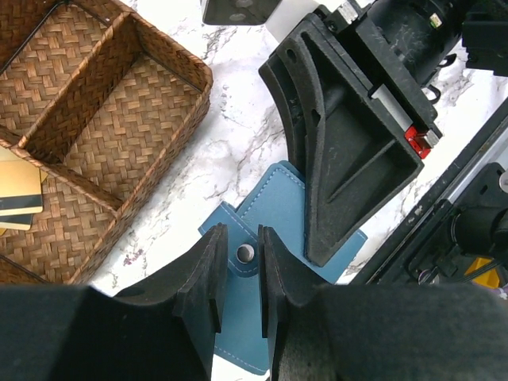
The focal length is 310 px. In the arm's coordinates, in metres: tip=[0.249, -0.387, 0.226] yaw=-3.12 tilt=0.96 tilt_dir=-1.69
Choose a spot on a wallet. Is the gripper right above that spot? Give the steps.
Wallet: at (274, 205)
Where the gripper would land: (238, 232)
Error right in the image ~ 0.020 m
Error up in the image ~ 0.015 m
Image right, in the arm's axes = (cos(yaw), sin(yaw)) = (cos(-3.12), sin(-3.12)) = (-1.000, -0.022)
Image up, in the arm's axes = (-sin(yaw), cos(yaw)) = (0.022, -1.000)
Move = error right * image right + error up * image up = 0.020 * (-1.000, -0.022) + 0.015 * (0.022, -1.000) = (-0.020, -0.015) m
New position = tip + move = (0.249, -0.387) + (-0.020, -0.015) = (0.229, -0.402) m
Length of the move = sqrt((-0.020)**2 + (-0.015)**2) = 0.025 m
Lined up (within 0.02 m)? 0.025 >= 0.02, so no
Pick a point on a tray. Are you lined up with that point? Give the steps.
Tray: at (105, 98)
Where the gripper would land: (238, 232)
Error right in the image ~ -0.117 m
Error up in the image ~ 0.136 m
Image right, in the arm's axes = (cos(yaw), sin(yaw)) = (cos(-3.12), sin(-3.12)) = (-1.000, -0.022)
Image up, in the arm's axes = (-sin(yaw), cos(yaw)) = (0.022, -1.000)
Move = error right * image right + error up * image up = -0.117 * (-1.000, -0.022) + 0.136 * (0.022, -1.000) = (0.120, -0.133) m
New position = tip + move = (0.249, -0.387) + (0.120, -0.133) = (0.369, -0.520) m
Length of the move = sqrt(0.120**2 + (-0.133)**2) = 0.179 m
Lined up (within 0.02 m)? 0.179 >= 0.02, so no
